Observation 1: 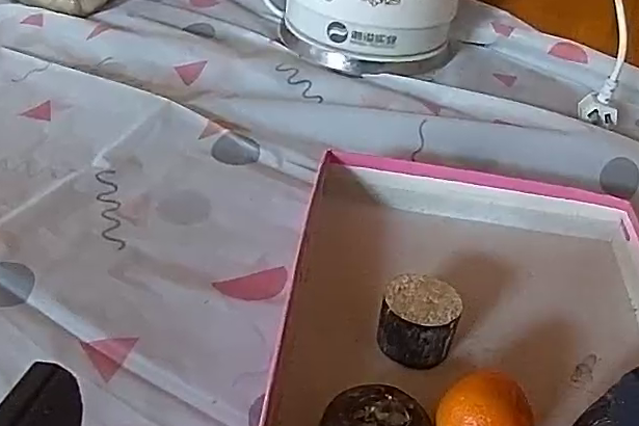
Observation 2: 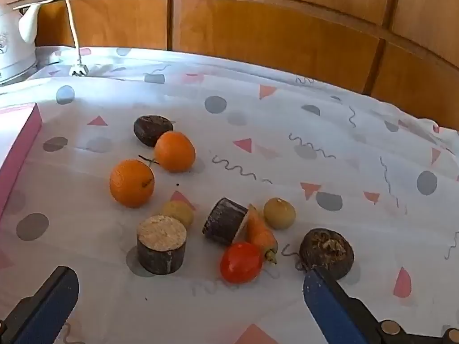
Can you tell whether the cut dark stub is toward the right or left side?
left
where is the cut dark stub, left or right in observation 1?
right
